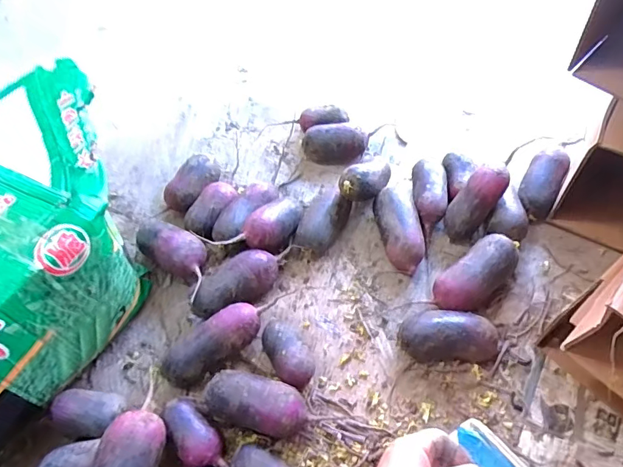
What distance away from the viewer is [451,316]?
2.009ft

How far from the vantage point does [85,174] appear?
64.8 centimetres

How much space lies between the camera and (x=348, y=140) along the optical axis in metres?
0.814

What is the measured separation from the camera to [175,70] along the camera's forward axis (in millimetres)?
1070

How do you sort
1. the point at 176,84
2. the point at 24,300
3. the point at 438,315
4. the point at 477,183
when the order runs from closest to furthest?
the point at 24,300
the point at 438,315
the point at 477,183
the point at 176,84

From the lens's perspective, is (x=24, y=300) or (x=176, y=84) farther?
(x=176, y=84)

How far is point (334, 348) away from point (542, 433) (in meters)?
0.288

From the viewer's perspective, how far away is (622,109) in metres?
0.581

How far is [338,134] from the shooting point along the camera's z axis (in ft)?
2.650

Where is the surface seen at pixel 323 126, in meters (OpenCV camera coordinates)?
(0.023, -0.186, 0.815)

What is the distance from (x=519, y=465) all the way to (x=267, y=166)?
2.010 ft

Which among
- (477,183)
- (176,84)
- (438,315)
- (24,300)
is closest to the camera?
(24,300)

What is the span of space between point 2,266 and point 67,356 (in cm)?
14.6

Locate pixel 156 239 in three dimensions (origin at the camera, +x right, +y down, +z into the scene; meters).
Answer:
(-0.228, 0.009, 0.713)

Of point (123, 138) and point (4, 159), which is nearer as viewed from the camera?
point (4, 159)

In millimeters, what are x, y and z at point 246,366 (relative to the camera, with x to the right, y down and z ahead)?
(-91, 189, 673)

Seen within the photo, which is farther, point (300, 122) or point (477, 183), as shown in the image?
point (300, 122)

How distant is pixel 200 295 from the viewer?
0.674 metres

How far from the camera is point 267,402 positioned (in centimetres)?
57.8

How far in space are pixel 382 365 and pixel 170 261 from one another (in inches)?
13.59

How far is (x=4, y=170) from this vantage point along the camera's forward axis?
629mm

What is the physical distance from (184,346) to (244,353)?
84mm

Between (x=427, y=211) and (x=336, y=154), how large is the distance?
0.202m
